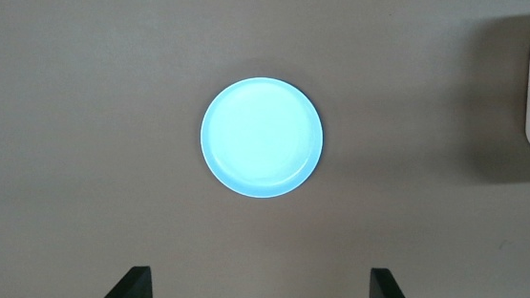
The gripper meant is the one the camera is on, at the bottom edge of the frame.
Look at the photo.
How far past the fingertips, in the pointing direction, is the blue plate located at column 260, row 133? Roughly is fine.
The blue plate located at column 260, row 133: 17 inches.
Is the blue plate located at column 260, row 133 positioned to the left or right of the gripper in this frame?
Left for the blue plate located at column 260, row 133.
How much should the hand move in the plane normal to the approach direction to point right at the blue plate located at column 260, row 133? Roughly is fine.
Move the gripper 1 inch left and 2 inches up.
